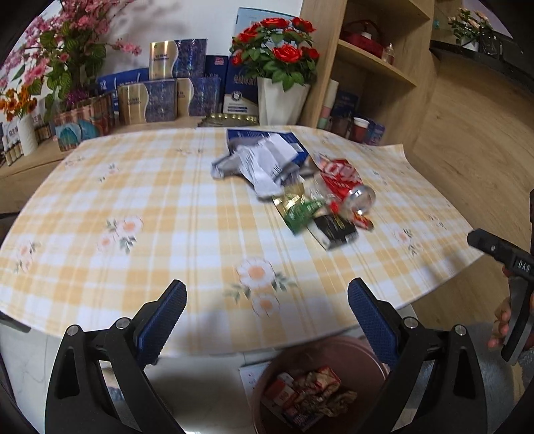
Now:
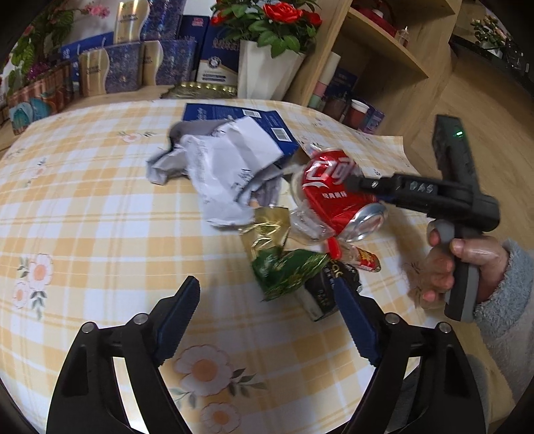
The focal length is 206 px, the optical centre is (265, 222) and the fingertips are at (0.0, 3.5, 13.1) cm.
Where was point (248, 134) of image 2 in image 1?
[278, 144]
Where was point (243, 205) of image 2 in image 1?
[277, 185]
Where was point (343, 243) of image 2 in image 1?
[341, 205]
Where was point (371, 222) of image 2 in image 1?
[364, 197]
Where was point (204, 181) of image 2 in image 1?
[254, 171]
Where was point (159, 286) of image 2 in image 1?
[227, 229]
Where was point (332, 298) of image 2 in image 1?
[336, 234]
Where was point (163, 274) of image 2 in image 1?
[229, 223]
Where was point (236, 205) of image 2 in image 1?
[274, 183]
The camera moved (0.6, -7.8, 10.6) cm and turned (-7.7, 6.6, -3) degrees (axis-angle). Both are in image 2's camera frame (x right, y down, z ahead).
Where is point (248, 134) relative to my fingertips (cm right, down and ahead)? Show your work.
Match in image 1: (278, 144)
Lens distortion: too large to triangulate
Estimated depth ≈ 15.5 cm
Right of the camera ≈ -1.4 cm
Down from the camera ≈ -7.0 cm
From the fingertips = (right, down, depth) - fingertips = (-1.4, -7.0, 15.5) - (0.0, 3.5, 13.1) = (-1.4, -10.5, 2.4) cm
Between the fingers? no
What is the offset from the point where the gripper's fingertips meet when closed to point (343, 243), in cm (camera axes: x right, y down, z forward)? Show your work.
Match in image 1: (341, 205)
Lens distortion: small
Without the rotation = (341, 205) rotated by (7.7, -6.6, 3) degrees = (318, 181)
Shift in y = 181 - 243 = -62 px
Pixels from centre = 181 - 222 = -41 px
Depth = (focal length · move down - pixels from centre · move ahead) / shift = (206 · (-7.8) - (-41) · 10.6) / (-62) = (-1606.8 - (-434.6)) / (-62) = -1172.2 / (-62) = 18.9 cm
Right of the camera ≈ 7.6 cm
Down from the camera ≈ 2.1 cm
From the fingertips = (right, down, depth) - fingertips = (7.6, 2.1, 18.9) - (0.0, 3.5, 13.1) = (7.6, -1.4, 5.8) cm
Between the fingers? no
